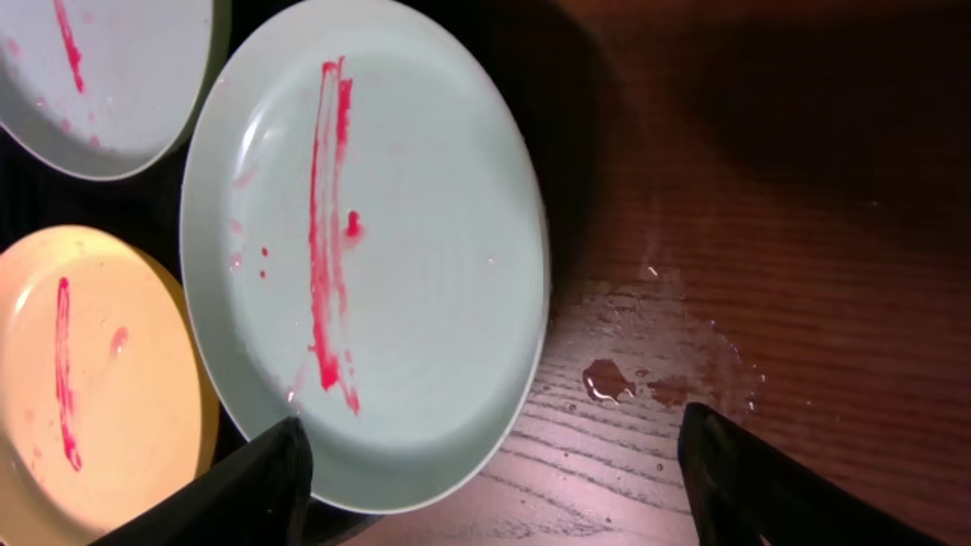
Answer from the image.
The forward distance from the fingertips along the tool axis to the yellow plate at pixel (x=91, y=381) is 148 mm.
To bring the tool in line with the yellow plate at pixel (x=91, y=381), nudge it left.
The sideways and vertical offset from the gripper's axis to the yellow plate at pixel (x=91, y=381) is 218 mm left and 98 mm down.
